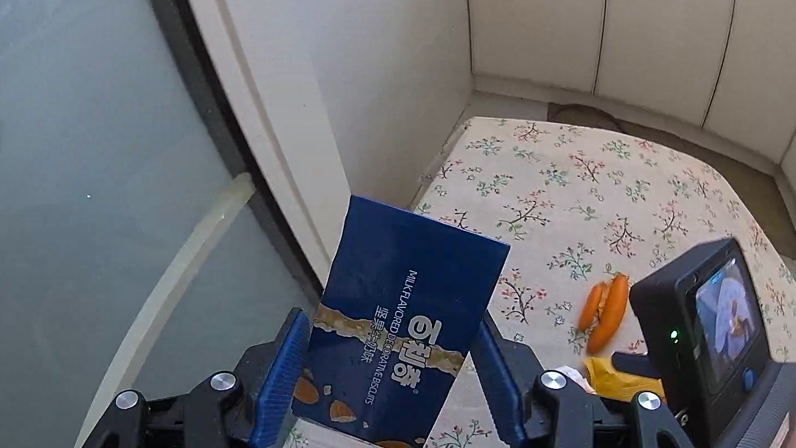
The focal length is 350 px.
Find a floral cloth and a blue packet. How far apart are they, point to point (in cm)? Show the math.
Floral cloth: pixel (583, 204), depth ≈ 36.7 cm
Blue packet: pixel (410, 287), depth ≈ 10.8 cm
Gap in the image plane ≈ 23.2 cm
Depth gap = 36.7 − 10.8 = 25.9 cm
Distance = √(gap in the image plane² + depth gap²) = √(23.2² + 25.9²) = 34.8 cm
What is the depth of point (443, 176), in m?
0.444
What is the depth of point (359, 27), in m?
0.434
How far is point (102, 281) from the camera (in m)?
0.123
